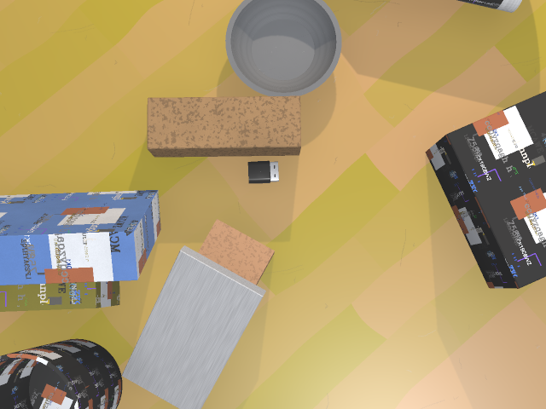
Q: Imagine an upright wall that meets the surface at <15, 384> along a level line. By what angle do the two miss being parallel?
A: 1 deg.
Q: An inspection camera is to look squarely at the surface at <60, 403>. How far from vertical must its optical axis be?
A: 0 deg.
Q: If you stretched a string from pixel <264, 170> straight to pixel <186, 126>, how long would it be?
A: 0.08 m.
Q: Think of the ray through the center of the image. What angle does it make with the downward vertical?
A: 6 deg.
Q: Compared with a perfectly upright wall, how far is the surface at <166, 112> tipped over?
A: 90 deg.
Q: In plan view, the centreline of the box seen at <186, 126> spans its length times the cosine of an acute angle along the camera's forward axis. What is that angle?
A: 86 deg.
